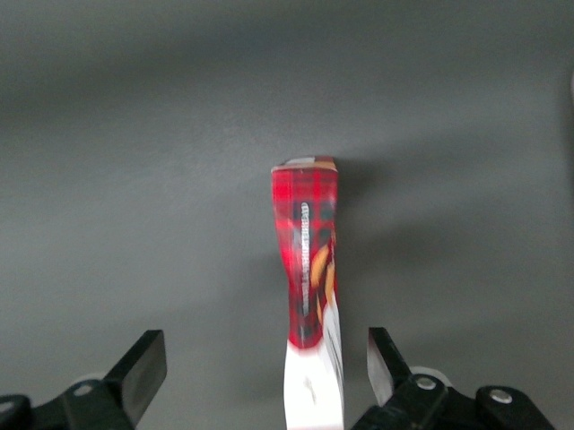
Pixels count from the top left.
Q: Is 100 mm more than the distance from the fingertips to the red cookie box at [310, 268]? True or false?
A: true
